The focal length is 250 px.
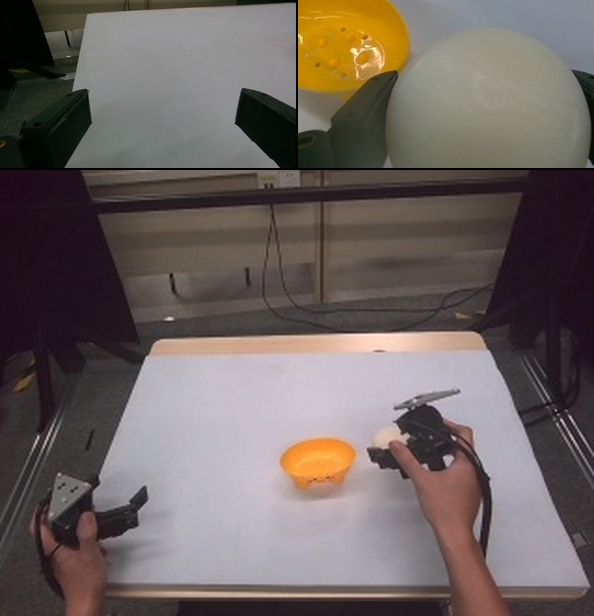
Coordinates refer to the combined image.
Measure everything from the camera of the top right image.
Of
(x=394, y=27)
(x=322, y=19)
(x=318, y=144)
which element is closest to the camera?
(x=318, y=144)

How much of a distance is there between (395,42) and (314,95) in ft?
0.277

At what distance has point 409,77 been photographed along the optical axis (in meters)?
0.079

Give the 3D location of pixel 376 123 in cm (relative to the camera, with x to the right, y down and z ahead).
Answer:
(-2.1, 1.2, 7.6)

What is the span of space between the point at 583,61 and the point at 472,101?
14.2cm

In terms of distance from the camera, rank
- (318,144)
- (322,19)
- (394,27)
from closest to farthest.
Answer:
1. (318,144)
2. (394,27)
3. (322,19)

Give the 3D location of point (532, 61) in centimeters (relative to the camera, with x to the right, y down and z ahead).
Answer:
(2.7, -0.7, 7.4)

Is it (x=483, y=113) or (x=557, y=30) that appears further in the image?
(x=557, y=30)

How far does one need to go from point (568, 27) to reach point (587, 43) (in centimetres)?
1.9

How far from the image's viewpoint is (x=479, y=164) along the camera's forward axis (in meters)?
0.068

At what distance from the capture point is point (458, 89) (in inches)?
2.82

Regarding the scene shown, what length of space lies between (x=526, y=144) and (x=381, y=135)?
45mm

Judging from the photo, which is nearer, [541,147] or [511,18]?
[541,147]

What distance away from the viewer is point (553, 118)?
6.9 centimetres

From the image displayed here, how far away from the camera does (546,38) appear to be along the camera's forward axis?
0.185 meters

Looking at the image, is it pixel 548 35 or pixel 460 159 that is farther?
pixel 548 35

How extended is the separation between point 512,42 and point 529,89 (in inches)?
0.68

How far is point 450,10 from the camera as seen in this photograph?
0.208 metres

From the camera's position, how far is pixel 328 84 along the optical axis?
0.181m

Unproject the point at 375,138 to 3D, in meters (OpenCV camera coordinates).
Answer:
(-0.021, 0.016, 0.076)

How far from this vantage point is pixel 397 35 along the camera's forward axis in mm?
168

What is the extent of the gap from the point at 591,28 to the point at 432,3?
5.19 inches

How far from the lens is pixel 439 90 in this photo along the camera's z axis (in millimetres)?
73
